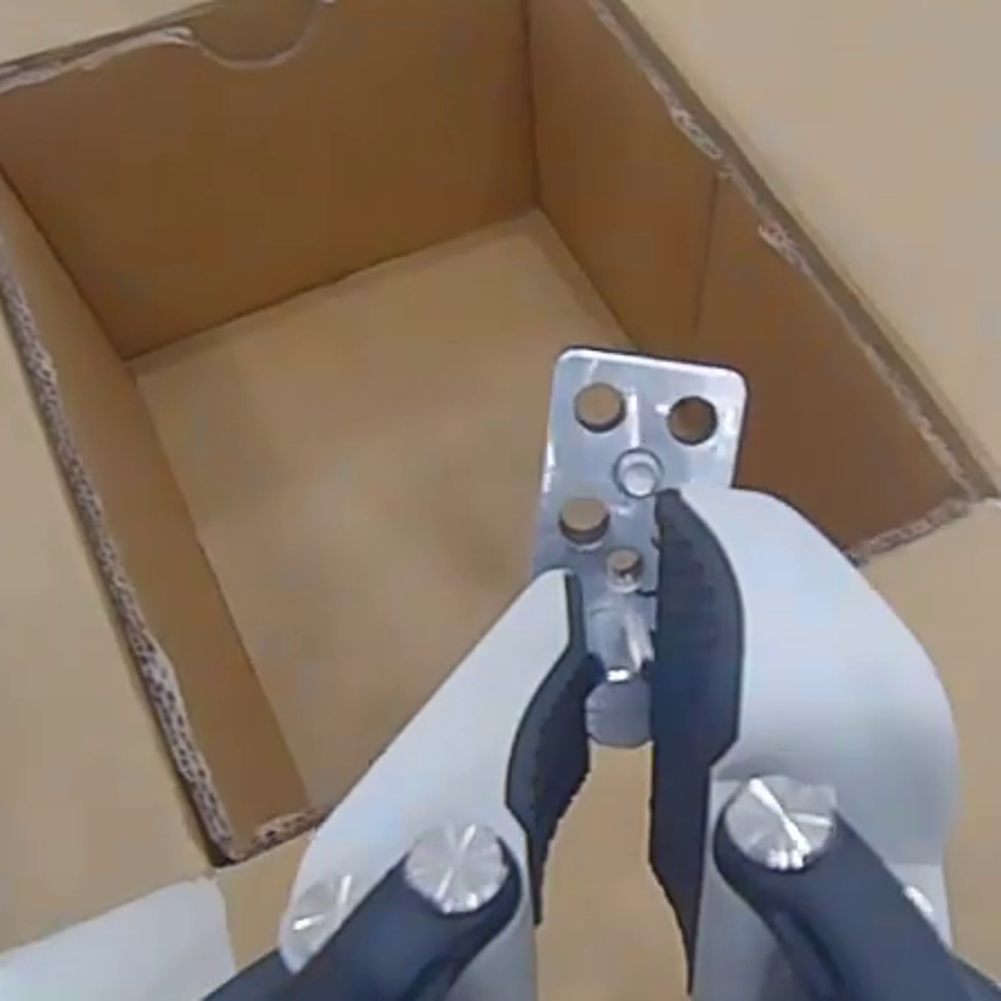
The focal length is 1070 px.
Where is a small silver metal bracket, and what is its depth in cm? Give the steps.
Position in the image: (635, 425)
Opposite edges: (595, 741), (654, 359)
Size in the image = √((654 - 595)² + (741 - 359)²) = 387 px
True size ≈ 5.0 cm
Distance from the camera = focal length × true size / size in the image = 1070 × 5.0 / 387 = 13.8 cm
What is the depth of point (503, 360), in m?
0.51
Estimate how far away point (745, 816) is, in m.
0.09
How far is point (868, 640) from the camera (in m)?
0.10
